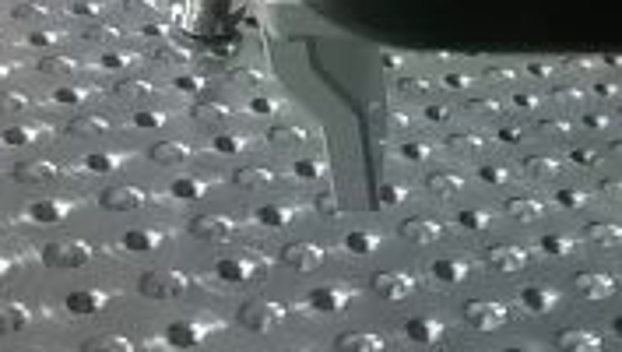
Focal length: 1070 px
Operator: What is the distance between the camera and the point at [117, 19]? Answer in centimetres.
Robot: Roughly 30.0 cm from the viewpoint.
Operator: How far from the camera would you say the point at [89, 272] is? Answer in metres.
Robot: The camera is 0.217 m from the point at [89, 272].
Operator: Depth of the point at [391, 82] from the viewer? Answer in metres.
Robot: 0.287 m.
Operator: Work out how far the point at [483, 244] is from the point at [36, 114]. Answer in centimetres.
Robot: Roughly 10.6 cm in a straight line.
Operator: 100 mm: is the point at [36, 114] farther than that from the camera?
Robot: Yes.
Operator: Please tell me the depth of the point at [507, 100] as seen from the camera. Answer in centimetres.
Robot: It's about 28.8 cm away.
